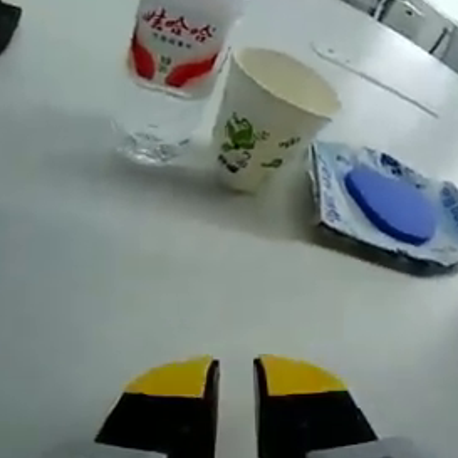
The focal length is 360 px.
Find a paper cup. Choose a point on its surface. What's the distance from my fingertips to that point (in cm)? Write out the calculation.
Where the fingertips would meet: pixel (229, 340), depth ~ 12.4 cm
Paper cup: pixel (277, 101), depth ~ 18.0 cm
Forward = object depth - fingertip depth = 18.0 - 12.4 = 5.6 cm
Right of the fingertips ~ 2.4 cm
Down from the fingertips ~ -10.4 cm
Distance = sqrt(forward**2 + right**2 + down**2) = sqrt(5.6**2 + 2.4**2 + (-10.4)**2) = 12.1 cm
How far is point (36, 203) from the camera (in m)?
0.175
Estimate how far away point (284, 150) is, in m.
0.207
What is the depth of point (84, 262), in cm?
16.8
